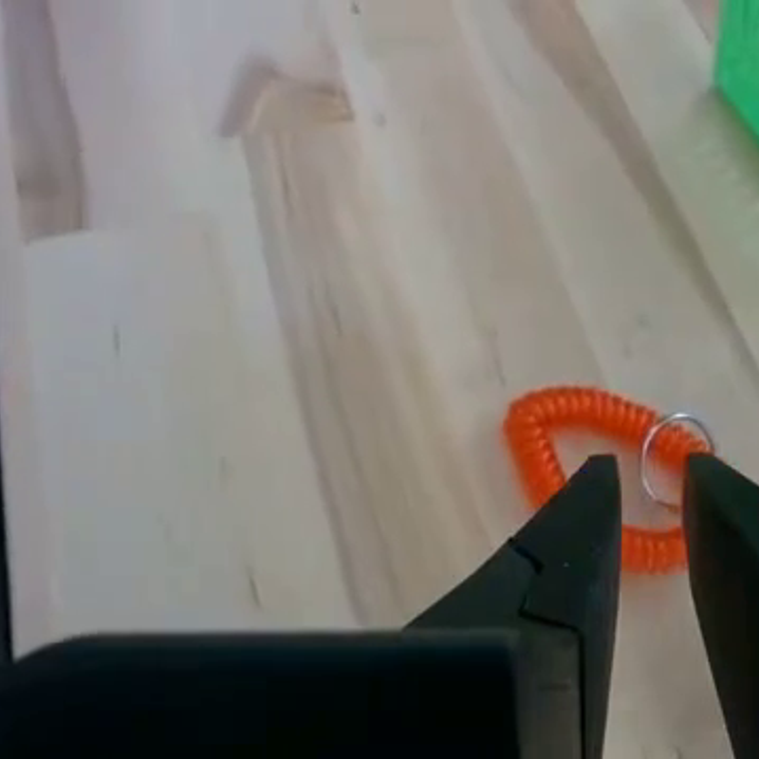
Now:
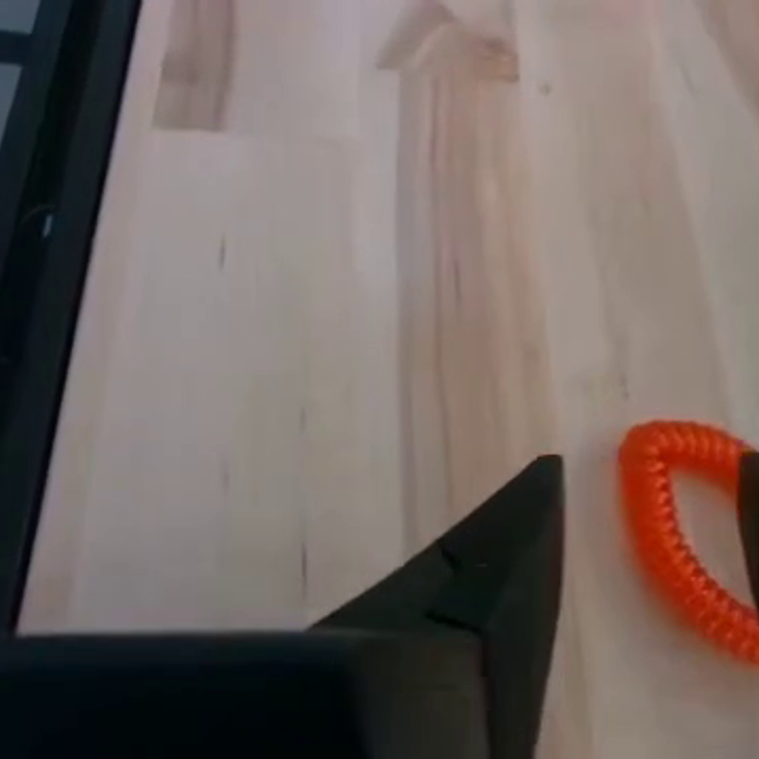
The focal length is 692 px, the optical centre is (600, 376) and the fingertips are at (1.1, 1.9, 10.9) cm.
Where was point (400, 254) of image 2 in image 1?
[277, 300]
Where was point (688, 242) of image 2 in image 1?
[536, 230]
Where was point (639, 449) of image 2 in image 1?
[519, 421]
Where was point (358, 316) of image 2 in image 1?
[250, 362]
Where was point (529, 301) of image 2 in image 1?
[402, 316]
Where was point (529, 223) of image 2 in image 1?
[389, 246]
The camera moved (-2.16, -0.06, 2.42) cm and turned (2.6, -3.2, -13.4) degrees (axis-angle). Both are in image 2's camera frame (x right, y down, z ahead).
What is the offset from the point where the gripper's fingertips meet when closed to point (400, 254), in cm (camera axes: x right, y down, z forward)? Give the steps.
In image 1: (277, 300)
Lens distortion: small
Without the rotation = (277, 300) rotated by (-2.6, 3.2, 13.4) degrees = (346, 267)
Shift in x = 346 − 400 = -54 px
Pixels from centre = 346 − 600 = -254 px
Depth = (focal length × move right − pixels from centre × move ahead) / shift = (692 × (-2.16) − (-254) × 2.42) / (-54) = (-1494.72 − (-614.68)) / (-54) = -880.04 / (-54) = 16.3 cm
Right of the camera = (x − centre x) × depth / focal length = (400 − 600) × 16.3 / 692 = -4.7 cm
Down from the camera = (y − centre y) × depth / focal length = (254 − 376) × 16.3 / 692 = -2.9 cm
Offset = (right, down, depth) − fingertips = (-4.7, -2.9, 16.3) − (1.1, 1.9, 10.9) = (-5.8, -4.8, 5.4) cm
Would closing now pinch that exact spot? no
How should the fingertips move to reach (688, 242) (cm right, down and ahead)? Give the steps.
In image 1: (536, 230)
Lens distortion: small
Without the rotation = (536, 230) rotated by (-2.6, 3.2, 13.4) degrees = (606, 256)
Shift in x = 606 − 688 = -82 px
Pixels from centre = 606 − 600 = 6 px
Depth = (focal length × move right − pixels from centre × move ahead) / shift = (692 × (-2.16) − 6 × 2.42) / (-82) = (-1494.72 − 14.52) / (-82) = -1509.24 / (-82) = 18.4 cm
Right of the camera = (x − centre x) × depth / focal length = (688 − 600) × 18.4 / 692 = 2.3 cm
Down from the camera = (y − centre y) × depth / focal length = (242 − 376) × 18.4 / 692 = -3.6 cm
Offset = (right, down, depth) − fingertips = (2.3, -3.6, 18.4) − (1.1, 1.9, 10.9) = (1.2, -5.5, 7.5) cm
Would closing now pinch that exact spot? no
